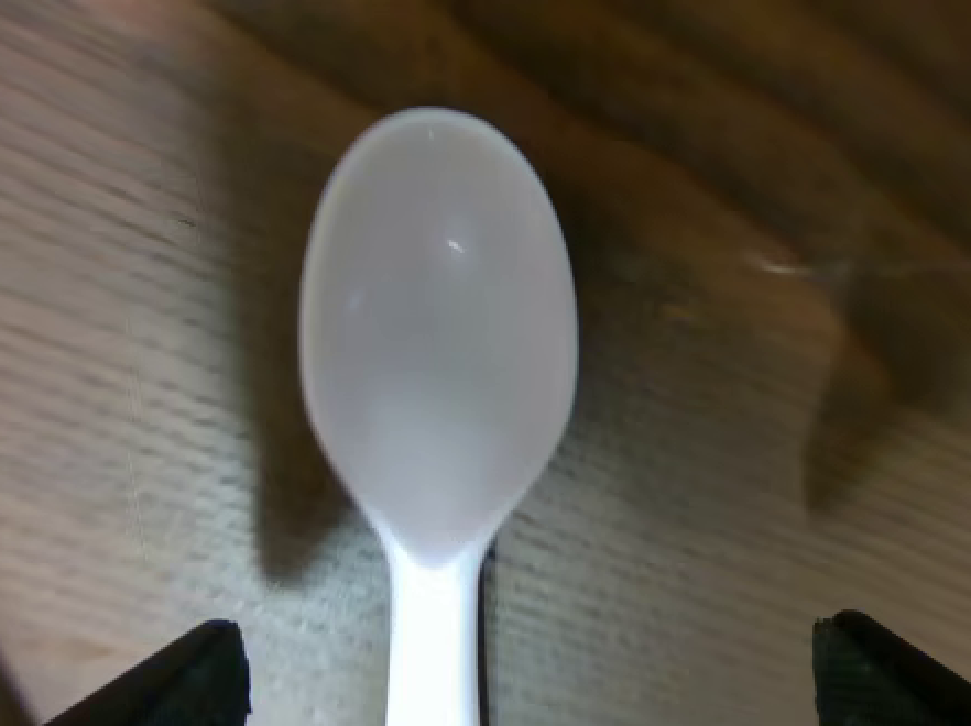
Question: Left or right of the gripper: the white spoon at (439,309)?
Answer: left

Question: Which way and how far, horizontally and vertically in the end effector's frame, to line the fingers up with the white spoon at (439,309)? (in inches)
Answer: left 0.5, up 1.7

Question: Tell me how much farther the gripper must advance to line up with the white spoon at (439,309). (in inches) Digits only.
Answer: 0.4

